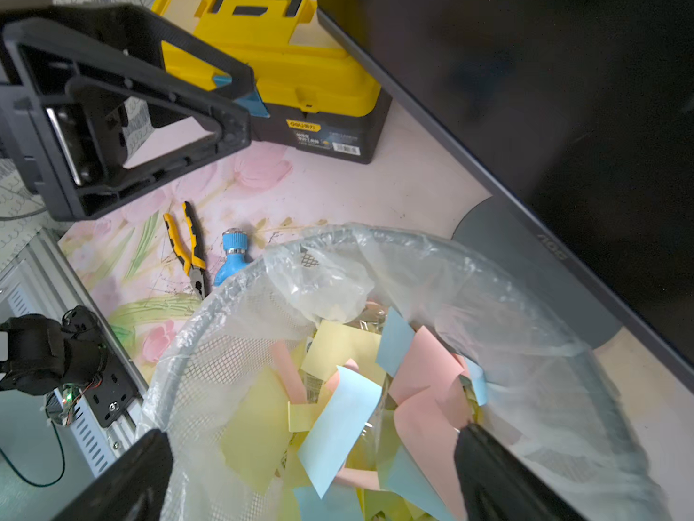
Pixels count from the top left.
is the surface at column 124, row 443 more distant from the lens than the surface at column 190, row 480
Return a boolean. True
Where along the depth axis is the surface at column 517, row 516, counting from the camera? About 0.072m.
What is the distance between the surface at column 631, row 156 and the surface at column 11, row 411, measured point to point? About 0.831m.
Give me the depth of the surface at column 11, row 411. About 0.475m.
